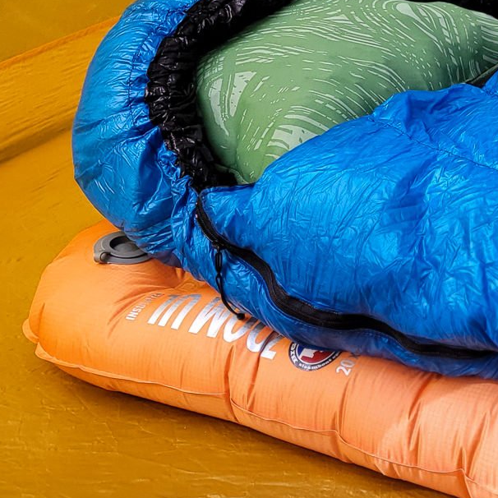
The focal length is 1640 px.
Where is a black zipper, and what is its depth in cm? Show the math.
Position in the image: (309, 309)
Edges: (195, 220), (484, 356)
Apparent size = sqrt((484 - 195)^2 + (356 - 220)^2) = 319 px
Physical size ≈ 28.5 cm
Distance = focal length * physical size / apparent size = 1640 * 28.5 / 319 = 146.5 cm
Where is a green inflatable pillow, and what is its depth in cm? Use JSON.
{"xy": [336, 69], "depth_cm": 158.8}
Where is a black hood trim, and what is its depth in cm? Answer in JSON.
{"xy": [269, 0], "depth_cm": 169.9}
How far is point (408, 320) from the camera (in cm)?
141.0
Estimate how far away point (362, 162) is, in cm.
145.0
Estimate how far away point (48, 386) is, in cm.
161.0
